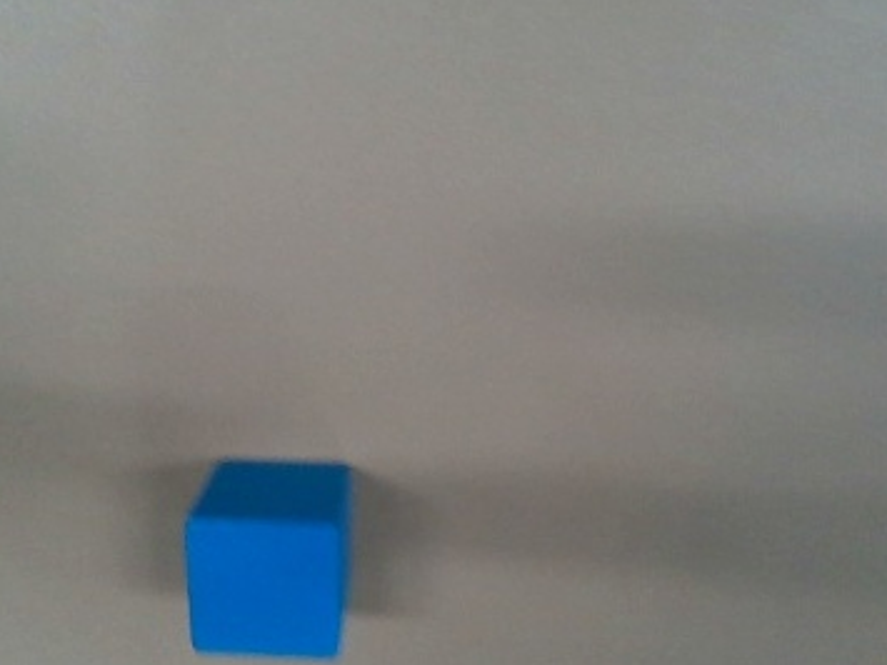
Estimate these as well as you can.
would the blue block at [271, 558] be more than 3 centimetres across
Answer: yep
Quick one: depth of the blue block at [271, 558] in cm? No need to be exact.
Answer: The camera is 30 centimetres from the blue block at [271, 558].
